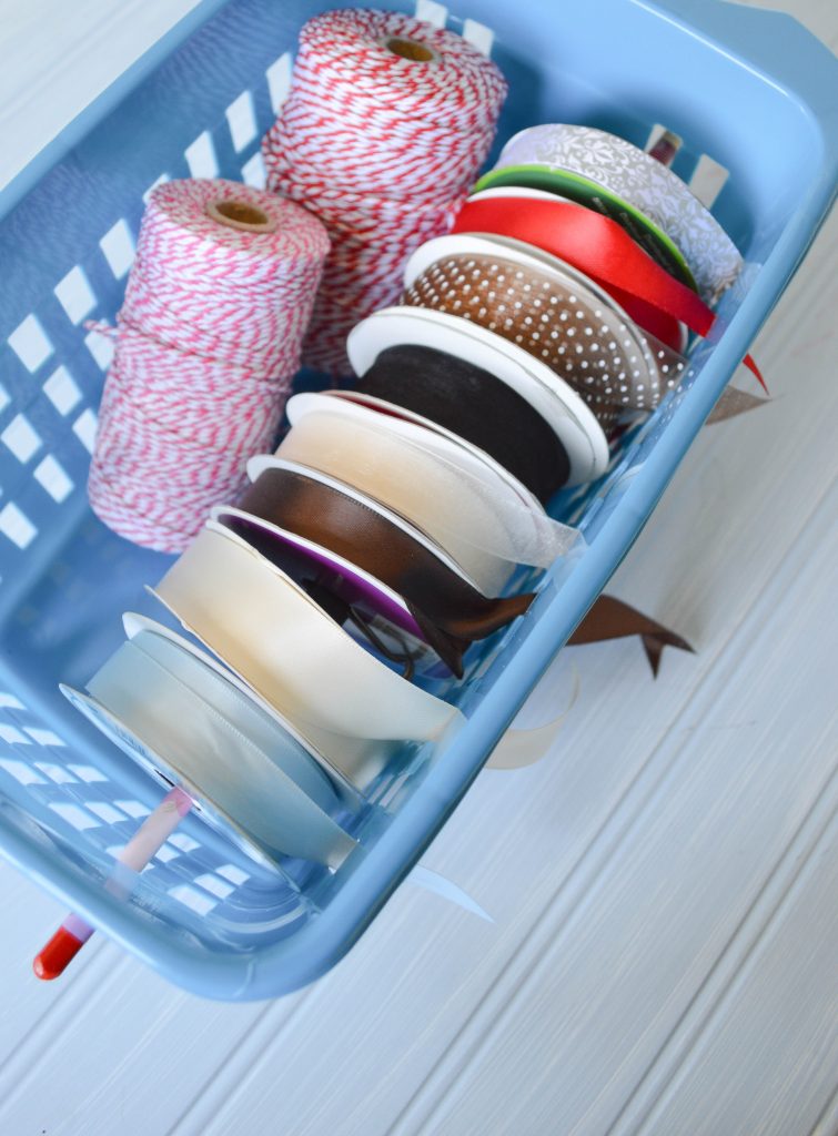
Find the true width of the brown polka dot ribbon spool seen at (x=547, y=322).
1.1 inches

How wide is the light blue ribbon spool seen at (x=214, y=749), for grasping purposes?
1.2 inches

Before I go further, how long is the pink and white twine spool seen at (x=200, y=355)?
4.5 inches

